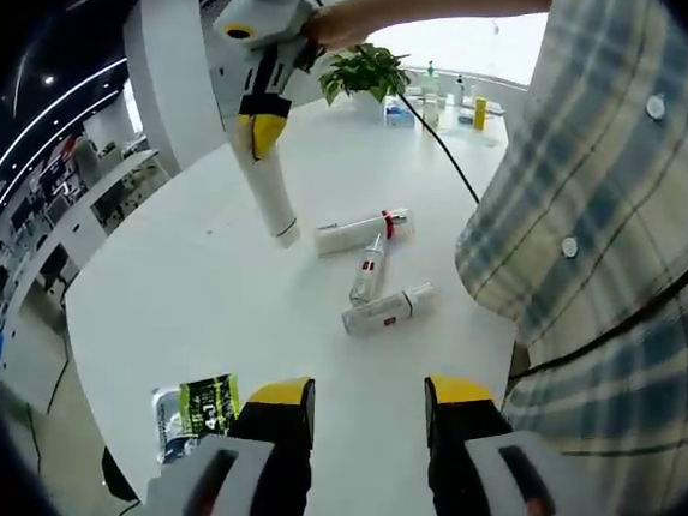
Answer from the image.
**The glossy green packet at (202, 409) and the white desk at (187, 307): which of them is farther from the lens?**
white desk

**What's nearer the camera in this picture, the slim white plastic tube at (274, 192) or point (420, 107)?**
slim white plastic tube at (274, 192)

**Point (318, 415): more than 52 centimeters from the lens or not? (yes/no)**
No

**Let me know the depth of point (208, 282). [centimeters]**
39.8

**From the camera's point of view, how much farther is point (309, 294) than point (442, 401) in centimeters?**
27.3

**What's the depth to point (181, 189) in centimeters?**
73.1

